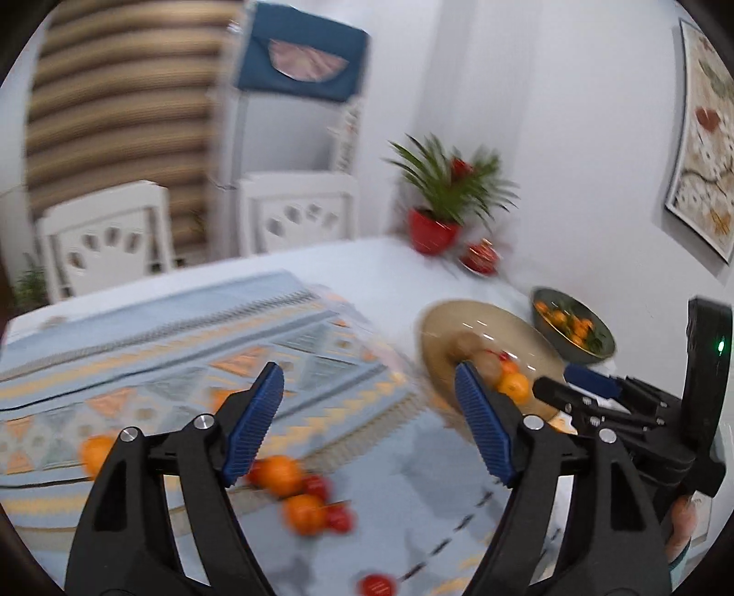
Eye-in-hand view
For this image, is the patterned cloth at x=184, y=349 less than 80 cm away from the camera? Reply YES or NO.
YES
How far back from the lens is the surface at x=379, y=389?
Around 36.7 cm
Is the distance from the camera to the surface at x=174, y=304 greater than the distance to the surface at x=534, y=284? Reply YES or NO.
NO
Is the separation between the surface at x=452, y=92 and the camera under 50 cm? Reply YES or NO.
NO
At what distance from the camera does the surface at x=473, y=259 appear?
Around 75.1 cm
